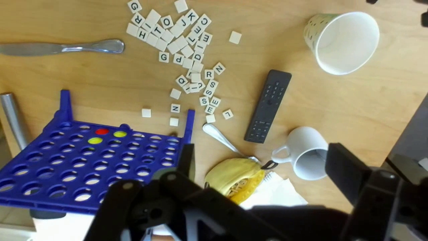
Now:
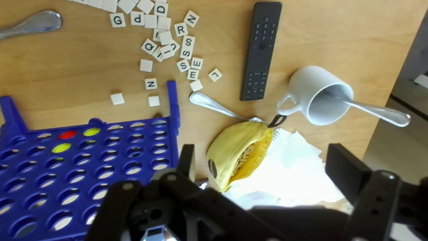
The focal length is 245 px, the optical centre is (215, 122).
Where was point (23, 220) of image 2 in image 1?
[57, 187]
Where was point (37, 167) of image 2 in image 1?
[75, 151]
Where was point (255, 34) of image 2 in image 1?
[266, 92]
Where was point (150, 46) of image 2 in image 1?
[182, 80]
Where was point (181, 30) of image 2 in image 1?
[209, 75]
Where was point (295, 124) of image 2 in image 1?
[288, 172]
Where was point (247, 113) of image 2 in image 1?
[247, 152]
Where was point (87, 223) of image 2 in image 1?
[99, 202]
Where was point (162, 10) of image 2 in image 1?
[198, 58]
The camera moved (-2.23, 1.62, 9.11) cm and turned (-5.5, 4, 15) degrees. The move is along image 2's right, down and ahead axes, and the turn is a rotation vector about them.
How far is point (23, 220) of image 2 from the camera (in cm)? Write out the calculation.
Match in image 1: (57, 187)
Lens distortion: small
Corrected for the turn = (57, 187) rotated by (5.5, -4, -15) degrees = (57, 206)
Parallax in x = 57 - 23 = 34 px
Pixels from centre = 57 - 215 = -158 px
Depth = (focal length * move right - pixels from centre * move ahead) / parallax = (245 * (-2.23) - (-158) * 9.11) / 34 = (-546.35 - (-1439.38)) / 34 = 893.03 / 34 = 26.3 cm
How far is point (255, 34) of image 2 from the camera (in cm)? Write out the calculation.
Match in image 1: (266, 92)
Lens distortion: small
Corrected for the turn = (266, 92) rotated by (5.5, -4, -15) degrees = (237, 58)
Parallax in y = 58 - 34 = 24 px
Pixels from centre = 58 - 122 = -64 px
Depth = (focal length * move down - pixels from centre * move ahead) / parallax = (245 * 1.62 - (-64) * 9.11) / 24 = (396.9 - (-583.04)) / 24 = 979.94 / 24 = 40.8 cm
